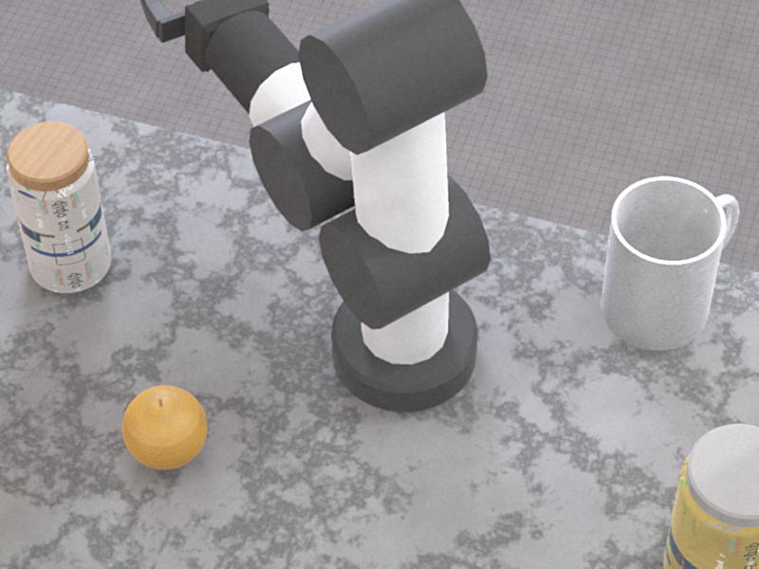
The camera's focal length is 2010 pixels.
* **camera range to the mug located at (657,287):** 1.58 m
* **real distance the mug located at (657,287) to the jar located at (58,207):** 0.48 m
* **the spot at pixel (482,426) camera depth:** 1.60 m
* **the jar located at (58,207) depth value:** 1.60 m
